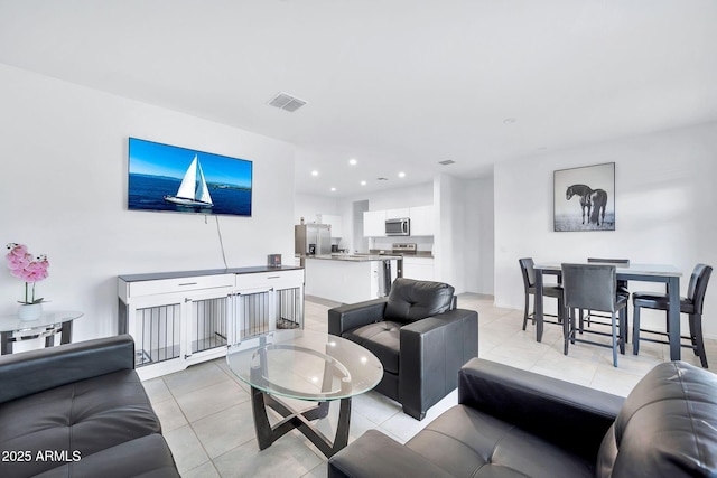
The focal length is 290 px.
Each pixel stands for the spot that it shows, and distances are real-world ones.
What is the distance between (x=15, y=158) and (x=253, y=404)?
279 centimetres

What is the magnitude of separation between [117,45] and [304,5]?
4.79 feet

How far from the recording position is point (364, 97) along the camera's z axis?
288 cm

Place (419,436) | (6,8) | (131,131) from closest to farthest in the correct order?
(419,436) → (6,8) → (131,131)

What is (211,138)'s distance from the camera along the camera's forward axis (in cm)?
344

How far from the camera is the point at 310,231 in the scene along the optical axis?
7.58 metres

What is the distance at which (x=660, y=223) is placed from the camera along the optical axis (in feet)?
12.4

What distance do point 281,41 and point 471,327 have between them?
2.62 metres

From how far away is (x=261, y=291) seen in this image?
3.30 m

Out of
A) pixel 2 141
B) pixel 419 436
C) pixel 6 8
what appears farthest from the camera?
pixel 2 141

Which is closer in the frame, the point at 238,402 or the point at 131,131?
the point at 238,402

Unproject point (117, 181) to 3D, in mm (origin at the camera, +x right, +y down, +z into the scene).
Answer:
(-2329, -551, 2842)

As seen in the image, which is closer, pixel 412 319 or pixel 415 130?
pixel 412 319

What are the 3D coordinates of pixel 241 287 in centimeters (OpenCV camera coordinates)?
(-125, 51, 313)

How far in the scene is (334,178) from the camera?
6.53 m

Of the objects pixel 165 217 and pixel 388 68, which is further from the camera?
pixel 165 217

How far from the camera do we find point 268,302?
3588 millimetres

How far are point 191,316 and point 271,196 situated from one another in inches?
71.7

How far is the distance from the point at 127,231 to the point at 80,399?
77.1 inches

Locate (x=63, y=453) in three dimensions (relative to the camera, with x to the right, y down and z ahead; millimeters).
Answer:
(-1045, 761, 1043)

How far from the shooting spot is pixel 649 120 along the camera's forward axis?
11.3 ft

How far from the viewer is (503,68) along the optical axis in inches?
94.4

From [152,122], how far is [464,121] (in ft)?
11.1
